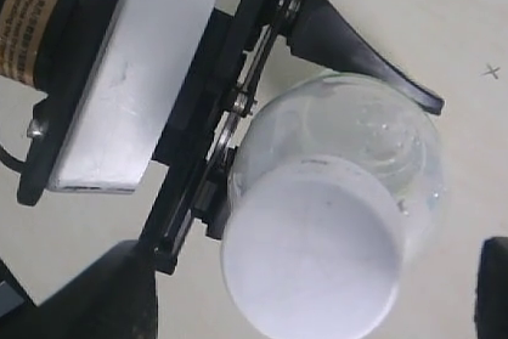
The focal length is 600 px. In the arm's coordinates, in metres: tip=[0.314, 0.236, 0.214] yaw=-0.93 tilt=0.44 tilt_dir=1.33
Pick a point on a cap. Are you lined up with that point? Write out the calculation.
Cap: pixel (310, 267)
Spot straight below the gripper: (328, 275)
Offset right in the picture ~ -0.004 m
Offset up in the picture ~ 0.002 m
Picture right, in the arm's axes = (cos(yaw), sin(yaw)) = (cos(-0.93), sin(-0.93)) = (0.598, -0.802)
Picture up, in the arm's axes = (-sin(yaw), cos(yaw)) = (0.802, 0.598)
Move = offset right * picture right + offset up * picture up = -0.004 * (0.598, -0.802) + 0.002 * (0.802, 0.598) = (-0.001, 0.004) m
New position = tip + move = (0.314, 0.236) + (-0.001, 0.004) = (0.313, 0.240) m
Length of the move = sqrt((-0.001)**2 + 0.004**2) = 0.004 m
Lined up (within 0.02 m)? 0.004 < 0.02, so yes
